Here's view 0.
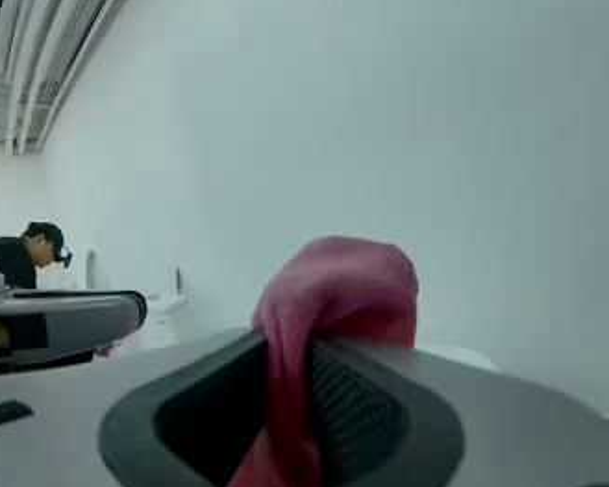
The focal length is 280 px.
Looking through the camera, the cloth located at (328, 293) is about 10 cm away.
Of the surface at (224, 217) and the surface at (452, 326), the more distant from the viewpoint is the surface at (224, 217).
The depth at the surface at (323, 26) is 68 cm.
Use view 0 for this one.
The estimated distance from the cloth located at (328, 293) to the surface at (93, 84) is 237 cm.
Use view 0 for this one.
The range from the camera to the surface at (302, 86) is 77 cm.
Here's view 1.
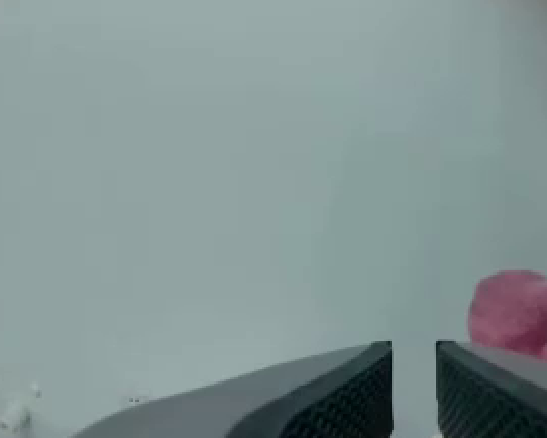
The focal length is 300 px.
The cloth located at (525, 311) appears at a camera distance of 13 cm.
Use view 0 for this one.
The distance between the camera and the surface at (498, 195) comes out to 61 cm.
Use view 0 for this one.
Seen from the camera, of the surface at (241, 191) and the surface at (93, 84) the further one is the surface at (93, 84).
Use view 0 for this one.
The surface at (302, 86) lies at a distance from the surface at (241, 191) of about 45 cm.
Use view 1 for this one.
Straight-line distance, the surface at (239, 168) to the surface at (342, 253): 34 cm.
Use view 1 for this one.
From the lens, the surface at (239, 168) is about 76 cm away.
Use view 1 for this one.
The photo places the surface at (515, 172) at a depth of 90 cm.
